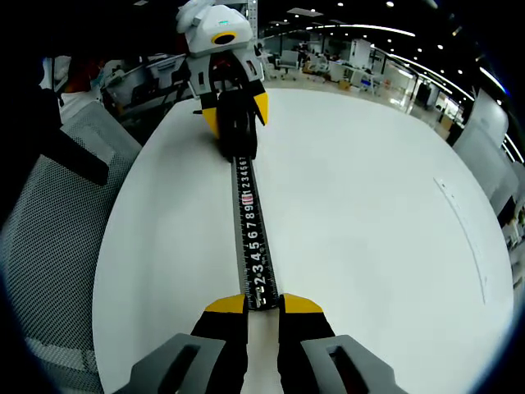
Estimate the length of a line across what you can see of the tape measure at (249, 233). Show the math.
True span ≈ 2.6 cm
Endpoints: (236, 236), (264, 230)
Span in pixels = sqrt((264 - 236)^2 + (236 - 230)^2) = 29 px
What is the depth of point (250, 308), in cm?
11.0
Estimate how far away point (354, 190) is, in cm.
19.2
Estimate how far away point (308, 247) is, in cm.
15.2
